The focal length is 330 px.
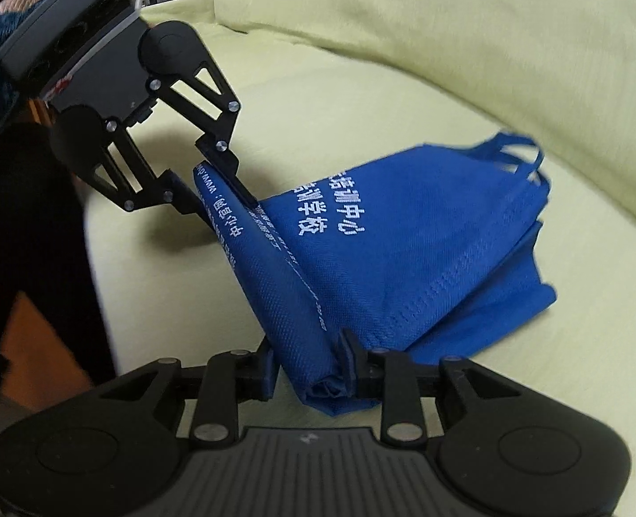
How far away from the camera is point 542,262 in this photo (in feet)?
0.82

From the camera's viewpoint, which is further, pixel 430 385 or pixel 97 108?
pixel 97 108

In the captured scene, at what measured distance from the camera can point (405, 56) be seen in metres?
0.48

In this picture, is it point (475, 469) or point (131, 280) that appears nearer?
point (475, 469)

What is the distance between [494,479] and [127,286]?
26.3 cm

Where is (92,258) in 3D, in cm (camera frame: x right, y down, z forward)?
(-20.4, -0.1, 25.1)

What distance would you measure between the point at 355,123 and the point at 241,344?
33.0 cm

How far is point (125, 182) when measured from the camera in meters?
0.20

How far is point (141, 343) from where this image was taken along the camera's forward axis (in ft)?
0.66

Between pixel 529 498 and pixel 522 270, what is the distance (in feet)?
0.75

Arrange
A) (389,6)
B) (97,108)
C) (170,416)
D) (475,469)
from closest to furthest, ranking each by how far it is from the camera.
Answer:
(475,469), (170,416), (97,108), (389,6)

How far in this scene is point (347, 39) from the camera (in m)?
0.57

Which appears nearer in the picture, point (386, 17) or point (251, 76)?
point (386, 17)

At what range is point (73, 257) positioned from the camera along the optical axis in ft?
0.81

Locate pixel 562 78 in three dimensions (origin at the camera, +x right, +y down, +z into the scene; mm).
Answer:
(301, -220, 278)

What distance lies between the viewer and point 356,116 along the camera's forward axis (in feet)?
1.41

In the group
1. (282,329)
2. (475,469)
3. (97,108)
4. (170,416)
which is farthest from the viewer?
(97,108)

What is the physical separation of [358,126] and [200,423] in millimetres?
411

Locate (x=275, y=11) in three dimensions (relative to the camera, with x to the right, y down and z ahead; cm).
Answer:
(-10.7, -65.0, 68.9)

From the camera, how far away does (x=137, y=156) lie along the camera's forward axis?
0.19 meters

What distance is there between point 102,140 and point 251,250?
0.465ft

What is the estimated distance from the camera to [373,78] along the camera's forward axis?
55.1cm

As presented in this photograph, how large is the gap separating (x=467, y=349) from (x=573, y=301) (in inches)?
5.56
